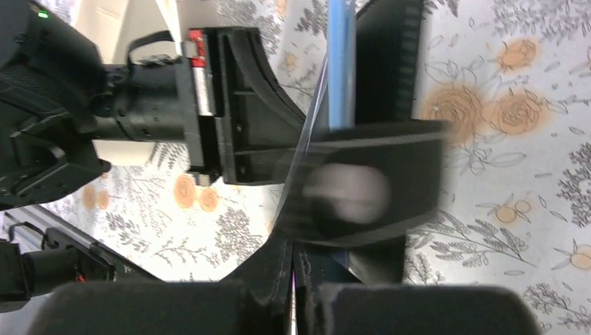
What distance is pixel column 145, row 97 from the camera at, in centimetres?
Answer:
22.6 centimetres
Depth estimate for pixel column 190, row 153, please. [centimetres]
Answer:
22.1 centimetres
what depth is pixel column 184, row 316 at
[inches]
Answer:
1.2 inches
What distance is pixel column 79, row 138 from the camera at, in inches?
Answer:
9.9 inches
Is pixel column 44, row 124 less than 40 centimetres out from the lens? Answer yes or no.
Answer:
yes
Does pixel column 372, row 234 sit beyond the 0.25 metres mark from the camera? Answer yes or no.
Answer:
no
